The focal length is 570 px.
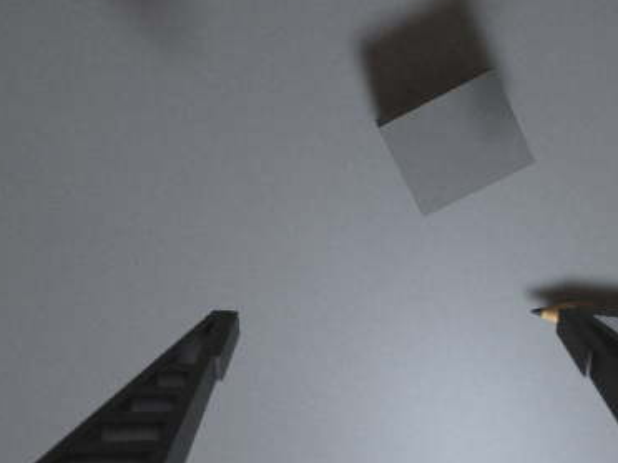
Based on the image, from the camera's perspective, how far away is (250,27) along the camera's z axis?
185mm

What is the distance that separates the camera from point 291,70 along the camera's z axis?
0.188m

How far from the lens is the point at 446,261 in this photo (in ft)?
0.666

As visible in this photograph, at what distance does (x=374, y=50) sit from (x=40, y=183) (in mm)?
122

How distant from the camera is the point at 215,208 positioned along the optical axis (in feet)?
0.670

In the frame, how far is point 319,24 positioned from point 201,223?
79 millimetres

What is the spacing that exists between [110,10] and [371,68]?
3.33 inches

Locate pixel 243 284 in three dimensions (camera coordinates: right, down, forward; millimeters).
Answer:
(-23, 19, 212)

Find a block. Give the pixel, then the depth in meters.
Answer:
[456,140], 0.166 meters

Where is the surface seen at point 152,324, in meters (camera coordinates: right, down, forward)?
(-0.057, 0.034, 0.219)

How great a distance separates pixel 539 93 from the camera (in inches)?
7.19

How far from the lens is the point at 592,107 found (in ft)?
0.598

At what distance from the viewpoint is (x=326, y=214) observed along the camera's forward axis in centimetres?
20.2

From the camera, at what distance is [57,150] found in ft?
0.665
